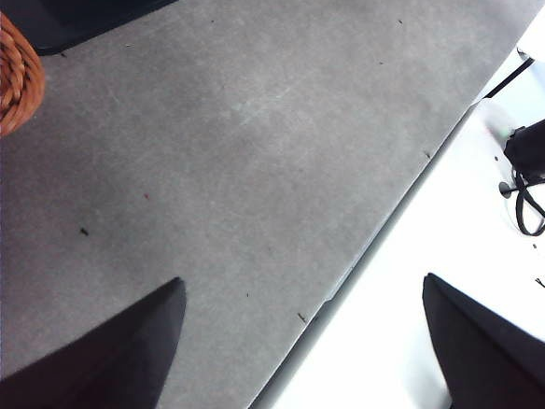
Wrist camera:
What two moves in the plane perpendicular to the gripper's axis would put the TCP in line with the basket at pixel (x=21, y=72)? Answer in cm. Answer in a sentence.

To center the basket at pixel (x=21, y=72) on the tool axis, the gripper moves 14.3 cm left and 4.9 cm up.

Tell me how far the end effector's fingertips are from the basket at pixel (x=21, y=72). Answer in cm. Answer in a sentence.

The basket at pixel (x=21, y=72) sits 19.0 cm from the gripper's fingertips.

